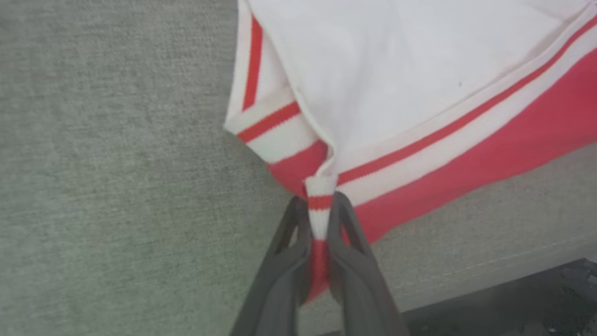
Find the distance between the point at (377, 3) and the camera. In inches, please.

5.0 inches.

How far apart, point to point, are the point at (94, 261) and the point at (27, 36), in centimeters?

7.8 centimeters.

